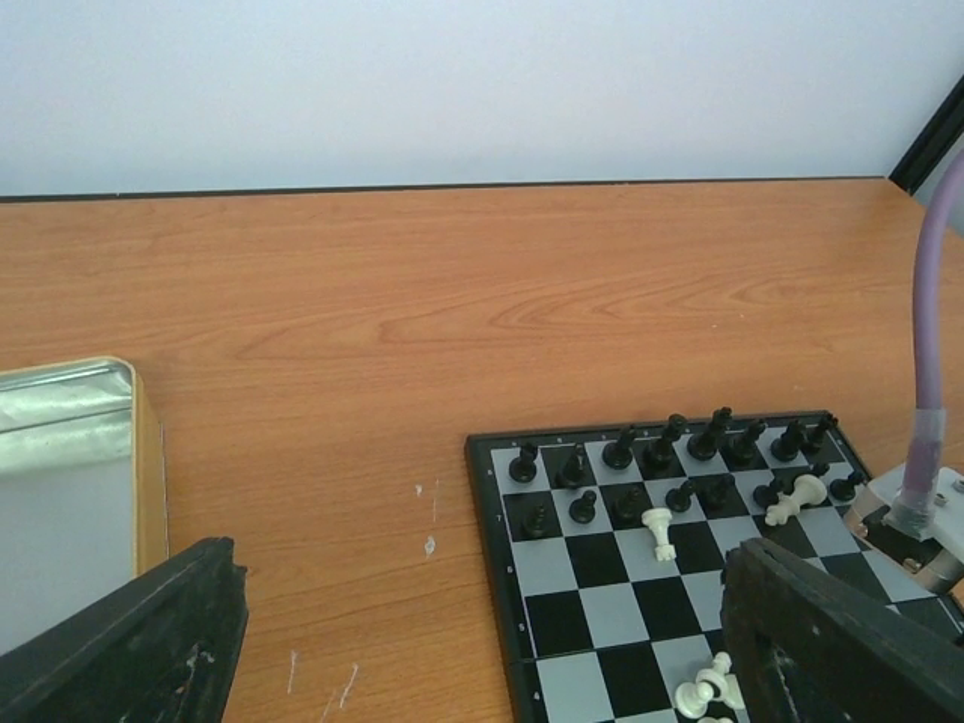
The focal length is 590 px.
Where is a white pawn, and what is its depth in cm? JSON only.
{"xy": [808, 488], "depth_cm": 37.5}
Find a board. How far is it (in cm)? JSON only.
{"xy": [607, 625], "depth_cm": 31.7}
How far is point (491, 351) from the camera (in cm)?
46.6
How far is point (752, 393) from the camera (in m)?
0.471
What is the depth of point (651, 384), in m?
0.463
